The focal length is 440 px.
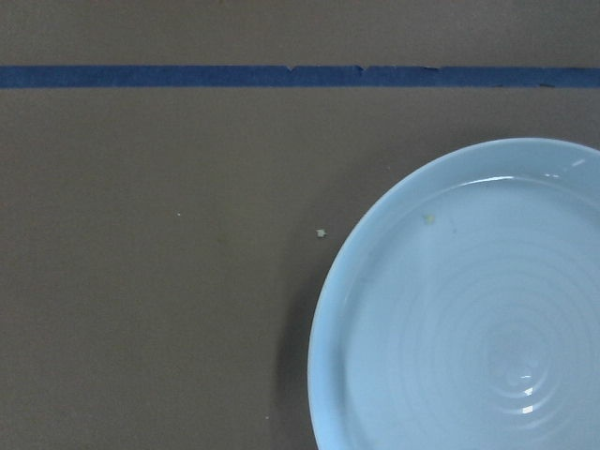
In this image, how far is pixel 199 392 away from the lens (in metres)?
0.18

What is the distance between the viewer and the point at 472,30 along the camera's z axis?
0.650 ft

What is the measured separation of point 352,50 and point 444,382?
0.15 metres

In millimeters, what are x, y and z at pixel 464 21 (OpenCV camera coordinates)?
(75, -94, 198)

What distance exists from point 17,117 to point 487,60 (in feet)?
0.67

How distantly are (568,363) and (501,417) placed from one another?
1.47 inches

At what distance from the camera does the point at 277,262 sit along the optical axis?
0.601 feet

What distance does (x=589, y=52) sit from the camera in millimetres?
203

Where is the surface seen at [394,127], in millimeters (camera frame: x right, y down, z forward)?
(41, -44, 192)

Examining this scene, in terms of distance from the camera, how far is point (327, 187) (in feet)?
0.61

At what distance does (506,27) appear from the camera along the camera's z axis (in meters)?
0.20

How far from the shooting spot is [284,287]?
0.18m

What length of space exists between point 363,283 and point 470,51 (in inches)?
4.60

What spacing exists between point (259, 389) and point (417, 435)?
0.219 feet

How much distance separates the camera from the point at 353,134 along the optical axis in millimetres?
190

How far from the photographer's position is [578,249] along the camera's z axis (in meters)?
0.19

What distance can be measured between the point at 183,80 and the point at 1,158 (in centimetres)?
8.0

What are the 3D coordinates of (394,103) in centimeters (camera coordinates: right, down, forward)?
(4.1, -5.5, 19.3)
